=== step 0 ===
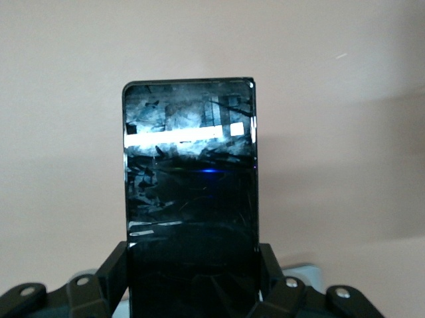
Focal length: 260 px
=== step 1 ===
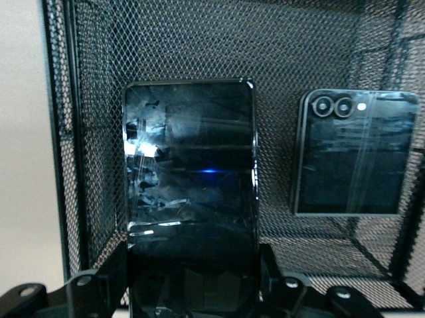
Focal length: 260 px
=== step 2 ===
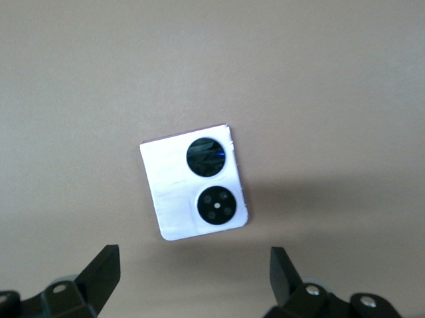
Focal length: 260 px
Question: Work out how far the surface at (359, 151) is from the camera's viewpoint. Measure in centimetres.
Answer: 21.5 cm

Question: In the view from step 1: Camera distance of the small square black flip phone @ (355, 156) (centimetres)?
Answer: 16.0 cm

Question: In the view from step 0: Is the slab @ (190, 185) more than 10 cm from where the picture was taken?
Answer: Yes

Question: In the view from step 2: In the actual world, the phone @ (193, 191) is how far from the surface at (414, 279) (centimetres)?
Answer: 20.2 cm

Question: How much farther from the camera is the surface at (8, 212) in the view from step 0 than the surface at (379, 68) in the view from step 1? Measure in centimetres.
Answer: 10.6 cm

